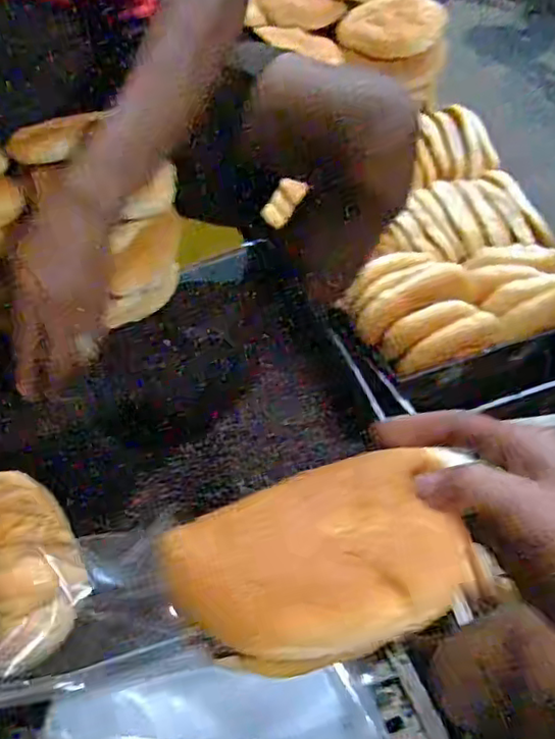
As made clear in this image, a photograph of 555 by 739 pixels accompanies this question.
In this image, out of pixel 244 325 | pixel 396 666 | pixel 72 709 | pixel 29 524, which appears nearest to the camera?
pixel 72 709

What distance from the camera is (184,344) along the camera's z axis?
0.712 m

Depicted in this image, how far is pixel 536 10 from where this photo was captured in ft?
6.075

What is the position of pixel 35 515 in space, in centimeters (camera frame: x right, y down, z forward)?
(-20.1, 12.1, 49.3)

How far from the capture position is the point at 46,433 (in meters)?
0.621

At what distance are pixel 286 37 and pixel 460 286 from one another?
1.692ft

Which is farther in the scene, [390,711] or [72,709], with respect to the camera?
[390,711]

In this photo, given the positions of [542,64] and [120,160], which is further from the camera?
[542,64]

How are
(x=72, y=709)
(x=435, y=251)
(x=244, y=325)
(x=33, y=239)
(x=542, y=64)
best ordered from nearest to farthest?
1. (x=72, y=709)
2. (x=33, y=239)
3. (x=244, y=325)
4. (x=435, y=251)
5. (x=542, y=64)

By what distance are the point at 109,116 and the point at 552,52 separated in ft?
5.099

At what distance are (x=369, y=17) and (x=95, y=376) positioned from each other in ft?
2.525

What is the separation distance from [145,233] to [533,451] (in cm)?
44.2

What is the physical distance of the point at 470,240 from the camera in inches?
37.90

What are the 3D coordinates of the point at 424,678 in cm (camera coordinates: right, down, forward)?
(12.4, 26.4, 53.2)

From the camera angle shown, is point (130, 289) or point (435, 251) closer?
point (130, 289)

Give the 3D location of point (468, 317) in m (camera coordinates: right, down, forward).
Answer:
(0.246, -0.065, 0.864)

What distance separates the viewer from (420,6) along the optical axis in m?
1.054

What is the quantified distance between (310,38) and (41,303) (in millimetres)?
701

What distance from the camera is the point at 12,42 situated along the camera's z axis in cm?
61.8

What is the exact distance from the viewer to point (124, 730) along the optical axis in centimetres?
44.1

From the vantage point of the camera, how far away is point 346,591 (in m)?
0.248

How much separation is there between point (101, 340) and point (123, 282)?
0.223ft

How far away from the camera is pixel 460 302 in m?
0.862
